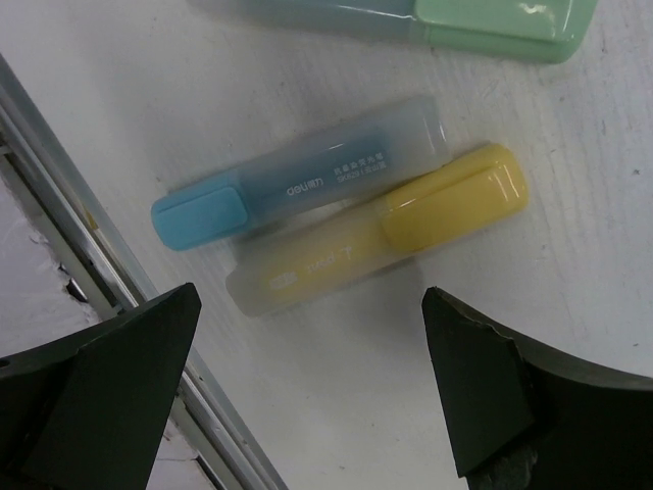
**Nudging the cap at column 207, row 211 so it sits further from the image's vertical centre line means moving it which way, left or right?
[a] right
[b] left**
b

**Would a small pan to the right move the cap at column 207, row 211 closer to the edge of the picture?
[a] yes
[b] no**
a

